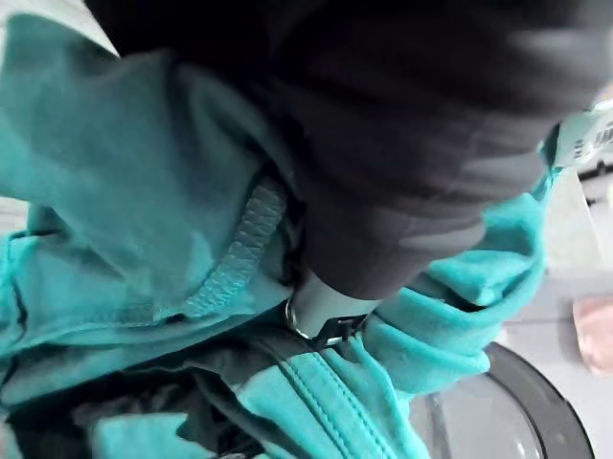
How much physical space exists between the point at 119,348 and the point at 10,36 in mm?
92

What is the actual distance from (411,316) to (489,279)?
0.026 metres

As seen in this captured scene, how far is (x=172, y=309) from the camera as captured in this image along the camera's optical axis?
8.8 cm

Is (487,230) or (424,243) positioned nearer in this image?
(424,243)

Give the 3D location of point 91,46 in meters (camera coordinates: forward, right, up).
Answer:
(0.081, -0.063, 0.054)

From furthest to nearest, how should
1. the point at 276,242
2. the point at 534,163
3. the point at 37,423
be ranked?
1. the point at 37,423
2. the point at 276,242
3. the point at 534,163

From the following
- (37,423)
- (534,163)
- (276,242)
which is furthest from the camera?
(37,423)

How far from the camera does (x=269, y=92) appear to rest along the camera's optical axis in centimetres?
6.8

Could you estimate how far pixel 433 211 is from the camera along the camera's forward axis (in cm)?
6.2

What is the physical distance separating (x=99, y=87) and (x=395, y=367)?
0.127m

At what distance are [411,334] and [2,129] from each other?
15.1 cm

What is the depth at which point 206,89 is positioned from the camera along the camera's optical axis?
6.9 cm

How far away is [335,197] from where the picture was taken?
6.5cm

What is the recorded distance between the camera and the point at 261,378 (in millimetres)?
89

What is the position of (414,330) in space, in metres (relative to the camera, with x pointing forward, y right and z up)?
(0.093, 0.032, -0.029)

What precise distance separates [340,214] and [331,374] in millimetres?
54

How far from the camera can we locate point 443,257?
71mm

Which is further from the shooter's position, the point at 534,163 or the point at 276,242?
the point at 276,242

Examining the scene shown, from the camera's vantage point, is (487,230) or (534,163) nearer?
(534,163)

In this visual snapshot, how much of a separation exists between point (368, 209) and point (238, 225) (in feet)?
0.110

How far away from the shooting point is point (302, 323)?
94 millimetres

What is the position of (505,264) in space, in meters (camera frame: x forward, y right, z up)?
(0.090, 0.058, -0.008)

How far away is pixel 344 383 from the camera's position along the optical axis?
0.299 ft
